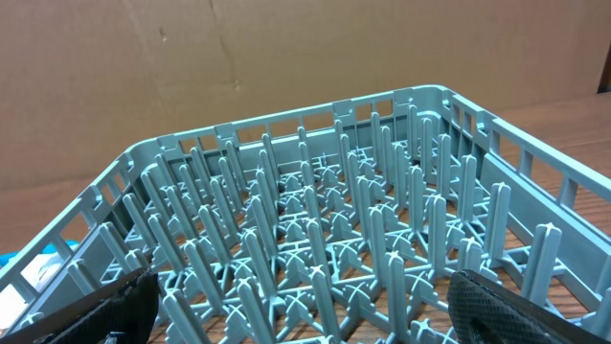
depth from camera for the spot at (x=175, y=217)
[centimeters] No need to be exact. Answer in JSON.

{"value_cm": 40}

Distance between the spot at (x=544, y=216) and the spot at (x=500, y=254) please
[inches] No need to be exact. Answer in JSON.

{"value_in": 2}

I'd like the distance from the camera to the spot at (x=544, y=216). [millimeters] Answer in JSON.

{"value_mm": 274}

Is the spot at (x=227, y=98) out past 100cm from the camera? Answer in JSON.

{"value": false}

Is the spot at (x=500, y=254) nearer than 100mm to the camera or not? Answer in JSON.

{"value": false}

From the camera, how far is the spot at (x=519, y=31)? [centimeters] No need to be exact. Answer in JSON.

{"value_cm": 52}

